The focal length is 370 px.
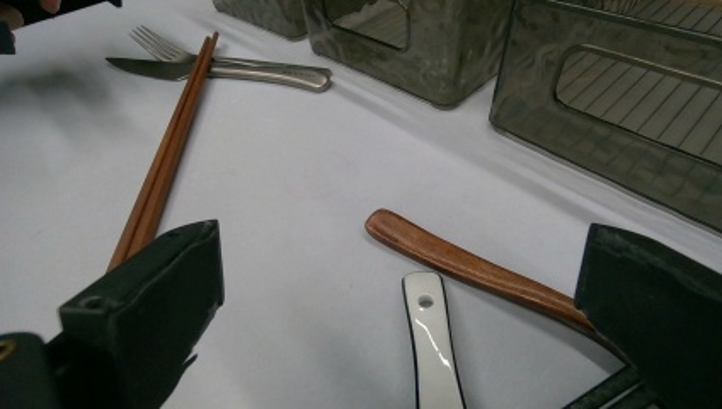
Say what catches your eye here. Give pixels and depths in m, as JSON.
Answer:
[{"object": "wooden spoon", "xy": [460, 259], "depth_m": 0.163}, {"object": "white spoon", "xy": [431, 339], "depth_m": 0.134}]

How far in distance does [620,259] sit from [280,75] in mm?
268

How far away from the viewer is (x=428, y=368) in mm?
127

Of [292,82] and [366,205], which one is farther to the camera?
[292,82]

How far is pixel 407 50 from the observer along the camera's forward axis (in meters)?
0.235

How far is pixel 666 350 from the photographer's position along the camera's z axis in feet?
0.210

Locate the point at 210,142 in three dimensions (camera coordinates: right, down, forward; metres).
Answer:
(-0.102, -0.042, 0.250)

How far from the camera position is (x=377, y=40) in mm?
251

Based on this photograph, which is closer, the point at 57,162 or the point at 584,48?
the point at 584,48

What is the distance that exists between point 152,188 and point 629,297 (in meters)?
0.226

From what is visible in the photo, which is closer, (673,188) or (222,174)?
(673,188)

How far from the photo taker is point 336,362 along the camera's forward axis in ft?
0.474

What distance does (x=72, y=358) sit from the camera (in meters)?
0.053

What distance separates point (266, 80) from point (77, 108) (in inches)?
6.26

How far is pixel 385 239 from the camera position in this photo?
0.176m

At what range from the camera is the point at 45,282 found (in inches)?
7.36

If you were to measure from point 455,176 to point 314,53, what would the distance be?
0.609ft

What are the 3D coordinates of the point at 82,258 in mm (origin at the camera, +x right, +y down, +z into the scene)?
(-148, 29, 195)
